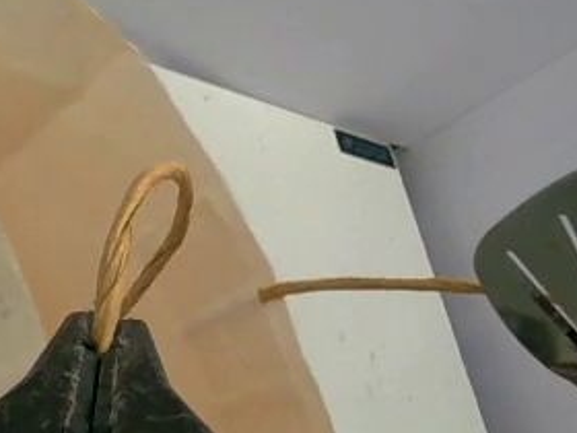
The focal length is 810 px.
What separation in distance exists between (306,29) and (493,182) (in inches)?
13.14

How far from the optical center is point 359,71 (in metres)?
0.92

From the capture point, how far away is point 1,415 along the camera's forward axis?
9.2cm

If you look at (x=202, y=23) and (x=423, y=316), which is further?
(x=423, y=316)

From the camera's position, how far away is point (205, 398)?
0.25 metres

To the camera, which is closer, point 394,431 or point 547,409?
point 394,431

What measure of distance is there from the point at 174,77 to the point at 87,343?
71.8cm

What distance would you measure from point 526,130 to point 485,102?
65mm

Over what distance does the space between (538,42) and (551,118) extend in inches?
3.58

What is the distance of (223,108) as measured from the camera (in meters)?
0.85

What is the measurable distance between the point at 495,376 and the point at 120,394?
3.050 ft

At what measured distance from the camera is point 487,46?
0.94 metres

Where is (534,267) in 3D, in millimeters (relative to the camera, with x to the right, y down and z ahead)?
(64, 14, 228)

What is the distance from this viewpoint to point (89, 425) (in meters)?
0.09

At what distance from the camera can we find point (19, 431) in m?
0.09

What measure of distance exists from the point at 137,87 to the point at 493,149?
818 mm

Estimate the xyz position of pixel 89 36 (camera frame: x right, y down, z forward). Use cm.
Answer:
(-6.7, -6.1, 27.0)

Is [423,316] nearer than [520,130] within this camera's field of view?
Yes

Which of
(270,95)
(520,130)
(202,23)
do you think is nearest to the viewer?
(202,23)

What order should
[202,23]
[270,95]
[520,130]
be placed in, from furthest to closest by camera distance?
1. [520,130]
2. [270,95]
3. [202,23]

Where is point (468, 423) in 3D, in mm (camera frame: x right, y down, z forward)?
(190, 224, 912)

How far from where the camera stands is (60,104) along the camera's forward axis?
26.4 cm

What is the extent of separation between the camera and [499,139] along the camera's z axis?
3.395ft
